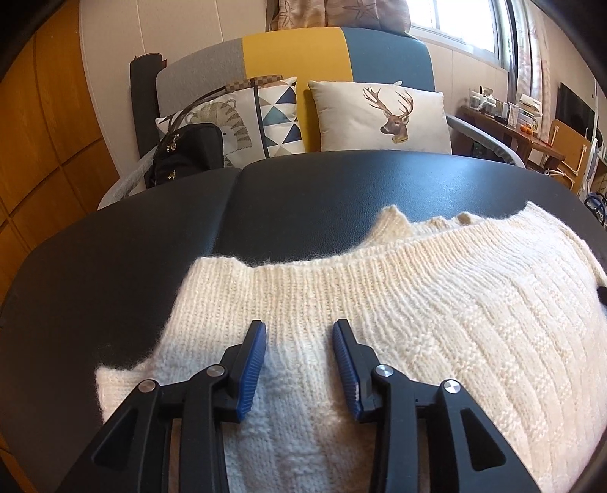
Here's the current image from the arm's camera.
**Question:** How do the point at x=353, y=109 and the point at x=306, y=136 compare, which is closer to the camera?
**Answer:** The point at x=353, y=109

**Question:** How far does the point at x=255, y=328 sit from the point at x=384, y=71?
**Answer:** About 37.4 inches

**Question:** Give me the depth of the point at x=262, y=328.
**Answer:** About 4.3 inches

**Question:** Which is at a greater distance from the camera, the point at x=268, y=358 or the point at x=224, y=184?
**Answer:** The point at x=224, y=184

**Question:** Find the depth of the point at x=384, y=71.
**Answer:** About 23.6 inches

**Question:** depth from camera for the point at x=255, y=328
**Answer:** About 4.1 inches

